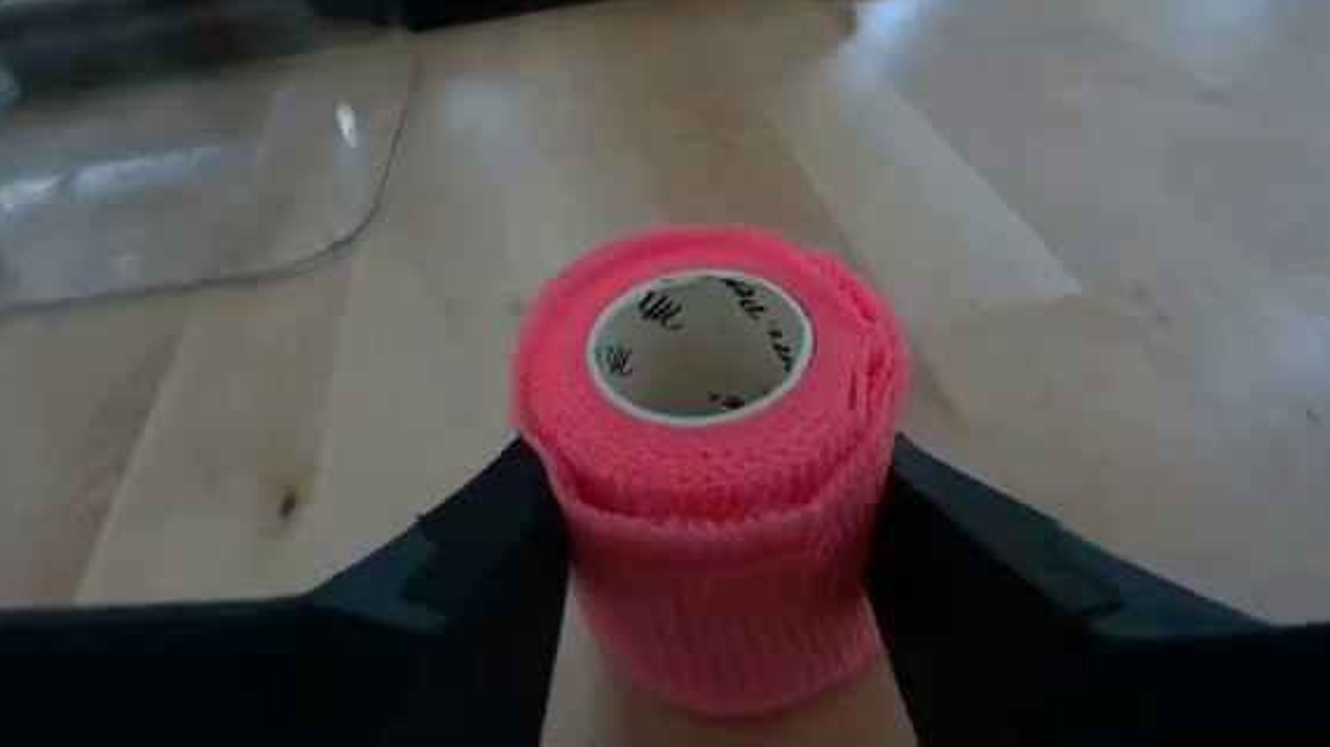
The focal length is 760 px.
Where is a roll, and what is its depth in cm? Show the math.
Pixel: (713, 359)
Edge pixels: (676, 703), (725, 228)
Size in the image = sqrt((725 - 676)^2 + (703 - 228)^2) = 478 px
Physical size ≈ 6.7 cm
Depth = focal length * physical size / size in the image = 760 * 6.7 / 478 = 10.7 cm
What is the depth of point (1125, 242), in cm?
18.4
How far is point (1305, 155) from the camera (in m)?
0.200
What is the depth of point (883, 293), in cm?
18.1
